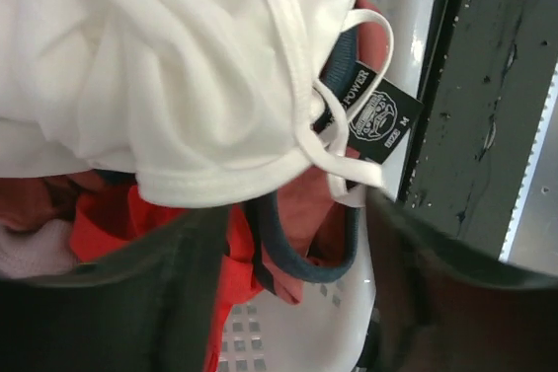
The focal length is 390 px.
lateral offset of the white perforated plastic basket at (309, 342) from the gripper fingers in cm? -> Right by 0.7 centimeters.
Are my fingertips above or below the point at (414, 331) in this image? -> Above.
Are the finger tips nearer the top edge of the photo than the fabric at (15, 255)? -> Yes.
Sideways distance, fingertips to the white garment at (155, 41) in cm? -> Left by 3.3 centimeters.
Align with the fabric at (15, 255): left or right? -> Left.
